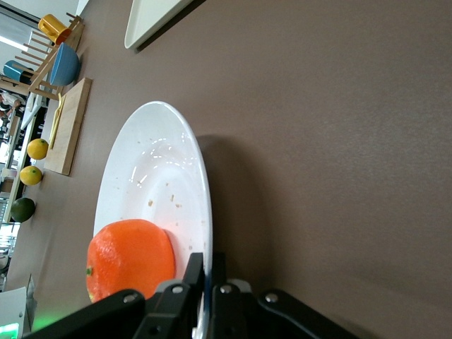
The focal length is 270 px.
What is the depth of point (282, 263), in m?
0.15
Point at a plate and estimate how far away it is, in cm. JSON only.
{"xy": [154, 179], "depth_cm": 26.7}
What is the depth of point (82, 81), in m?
0.66
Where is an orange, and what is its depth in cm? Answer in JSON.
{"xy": [131, 254], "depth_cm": 20.0}
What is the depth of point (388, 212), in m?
0.12
